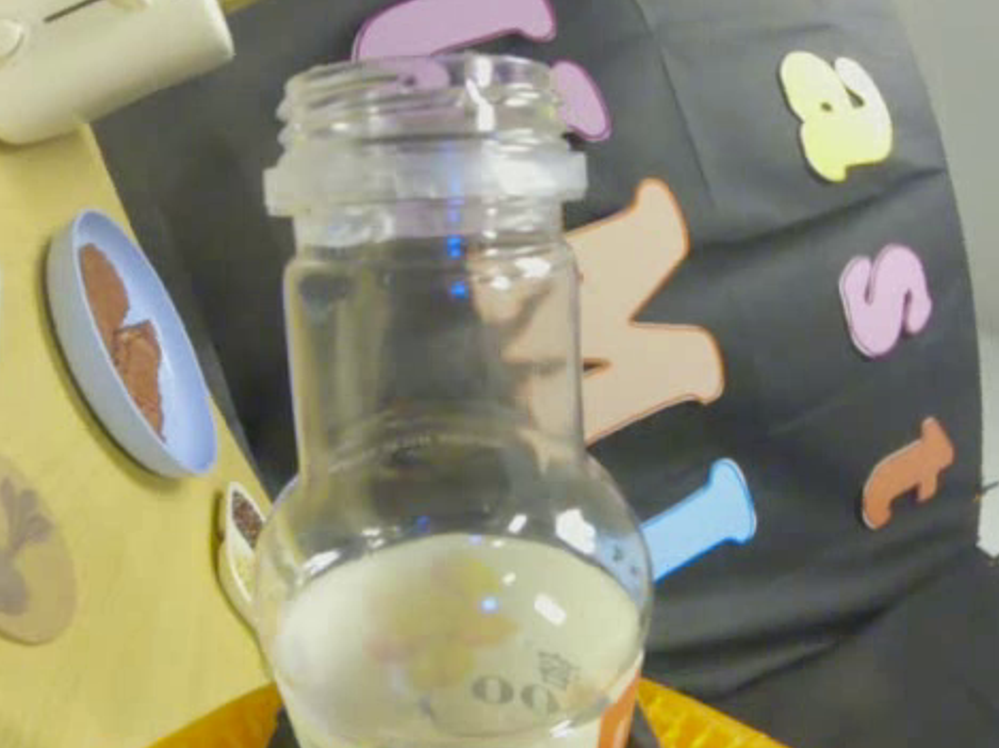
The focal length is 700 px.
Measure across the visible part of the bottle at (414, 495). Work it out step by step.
Actual size ≈ 4.8 cm
Edges: (280, 495), (620, 495)
Size in pixels = 620 - 280 = 340 px
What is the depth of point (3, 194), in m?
0.297
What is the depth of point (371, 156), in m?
0.076
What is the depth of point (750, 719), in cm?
98.6
